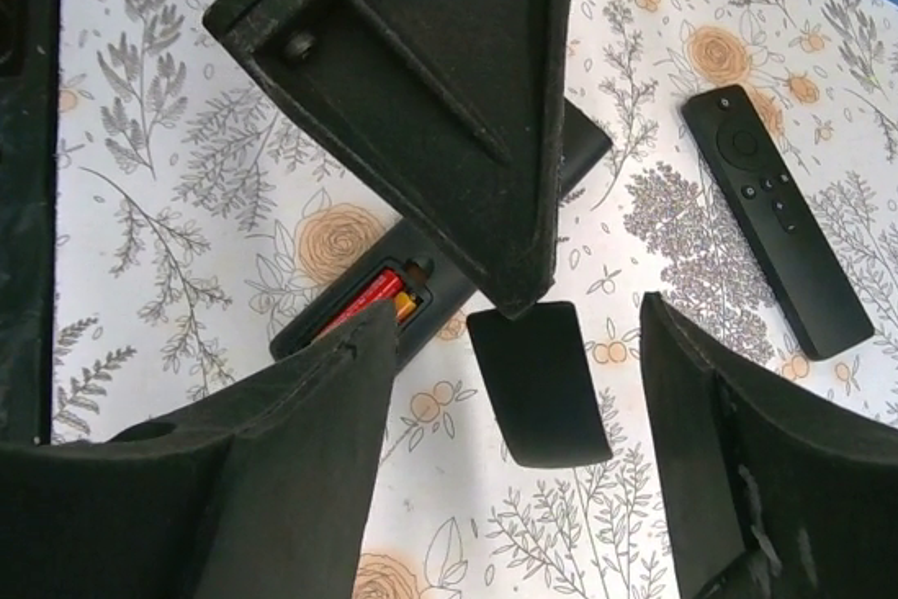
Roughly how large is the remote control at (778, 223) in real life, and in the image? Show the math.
Real span ≈ 14.7 cm
Edge pixels: (711, 92), (843, 349)
Span in pixels = √((843 − 711)² + (349 − 92)²) = 289 px
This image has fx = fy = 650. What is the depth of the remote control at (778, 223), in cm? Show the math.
Distance = focal length × real span / span in pixels = 650 × 14.7 / 289 = 33.1 cm
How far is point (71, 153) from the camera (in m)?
0.274
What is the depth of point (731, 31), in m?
0.380
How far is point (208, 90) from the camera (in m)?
0.298
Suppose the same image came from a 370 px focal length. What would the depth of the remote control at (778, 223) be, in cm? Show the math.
Distance = focal length × real span / span in pixels = 370 × 14.7 / 289 = 18.8 cm
